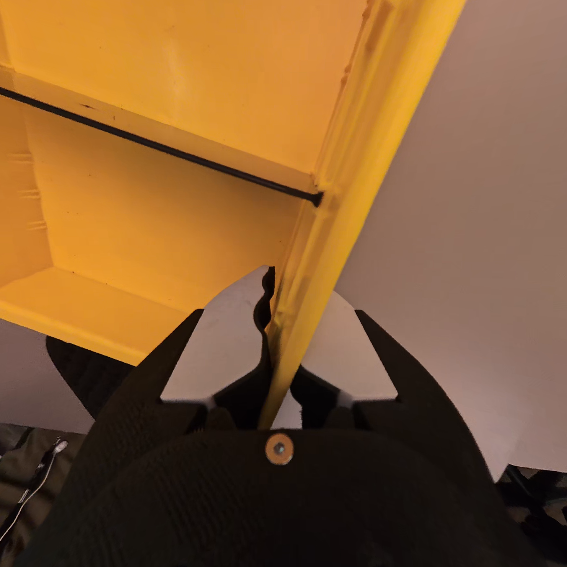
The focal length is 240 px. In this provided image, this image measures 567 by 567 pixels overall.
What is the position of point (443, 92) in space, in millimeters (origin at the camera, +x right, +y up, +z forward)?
(77, 91, 114)

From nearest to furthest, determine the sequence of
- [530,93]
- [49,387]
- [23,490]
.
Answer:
1. [530,93]
2. [49,387]
3. [23,490]

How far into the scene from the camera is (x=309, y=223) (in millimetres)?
94

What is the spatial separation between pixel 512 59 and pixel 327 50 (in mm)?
82

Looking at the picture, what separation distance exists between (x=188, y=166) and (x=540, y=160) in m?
0.189

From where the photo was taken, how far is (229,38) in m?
0.114

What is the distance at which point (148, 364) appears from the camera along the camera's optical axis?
73 mm

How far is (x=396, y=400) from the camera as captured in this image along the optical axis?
6.4 centimetres

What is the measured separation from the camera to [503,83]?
0.358ft

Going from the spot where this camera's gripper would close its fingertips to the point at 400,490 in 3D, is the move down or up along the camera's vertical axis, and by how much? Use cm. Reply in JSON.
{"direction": "down", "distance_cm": 4.5}

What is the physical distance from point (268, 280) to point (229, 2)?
0.422ft

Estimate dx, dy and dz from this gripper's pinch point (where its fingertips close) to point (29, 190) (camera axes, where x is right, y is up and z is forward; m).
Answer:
(-0.173, 0.057, 0.018)

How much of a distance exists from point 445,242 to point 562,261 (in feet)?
0.216

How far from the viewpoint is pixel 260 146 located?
13.3 cm

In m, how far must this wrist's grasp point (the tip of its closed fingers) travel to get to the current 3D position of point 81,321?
0.149

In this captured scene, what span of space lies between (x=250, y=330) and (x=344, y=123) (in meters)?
0.079

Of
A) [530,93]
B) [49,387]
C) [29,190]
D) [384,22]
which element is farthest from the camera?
[49,387]

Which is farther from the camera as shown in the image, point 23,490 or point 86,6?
point 23,490

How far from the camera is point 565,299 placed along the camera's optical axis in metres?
0.148

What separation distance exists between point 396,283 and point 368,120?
0.420 ft

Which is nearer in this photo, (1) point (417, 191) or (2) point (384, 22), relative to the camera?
(2) point (384, 22)

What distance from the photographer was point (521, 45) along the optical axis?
0.337ft

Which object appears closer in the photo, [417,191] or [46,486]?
[417,191]

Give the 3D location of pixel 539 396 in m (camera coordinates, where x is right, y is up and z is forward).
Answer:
(0.199, -0.088, 0.185)

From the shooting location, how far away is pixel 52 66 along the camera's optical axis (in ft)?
0.433

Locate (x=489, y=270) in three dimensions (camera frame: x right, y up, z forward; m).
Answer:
(0.128, 0.008, 0.148)

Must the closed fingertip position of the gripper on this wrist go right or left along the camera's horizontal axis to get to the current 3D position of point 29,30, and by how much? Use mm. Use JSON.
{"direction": "left", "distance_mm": 133}
